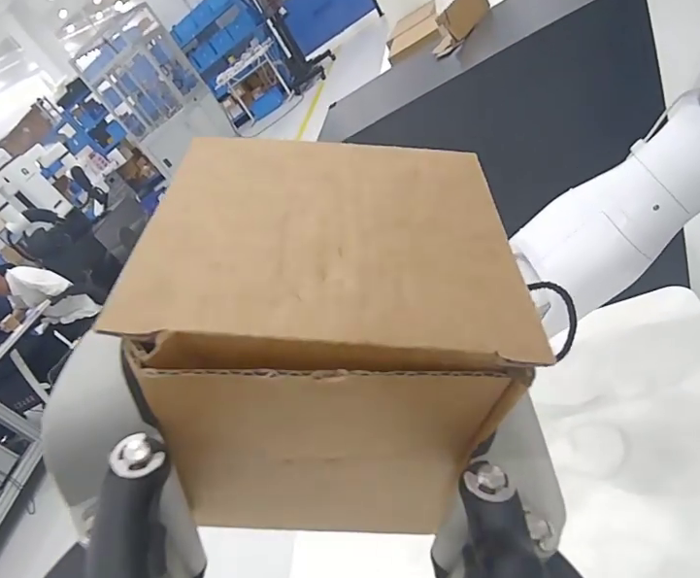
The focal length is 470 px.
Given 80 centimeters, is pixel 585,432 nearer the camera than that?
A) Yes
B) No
A
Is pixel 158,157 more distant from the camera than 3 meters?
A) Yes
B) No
A
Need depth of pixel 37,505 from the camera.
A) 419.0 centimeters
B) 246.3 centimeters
B
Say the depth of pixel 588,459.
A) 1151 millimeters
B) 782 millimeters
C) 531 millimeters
C
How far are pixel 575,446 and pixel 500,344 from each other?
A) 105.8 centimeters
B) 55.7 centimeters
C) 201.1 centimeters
B
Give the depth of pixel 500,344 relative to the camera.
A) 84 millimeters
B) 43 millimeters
A
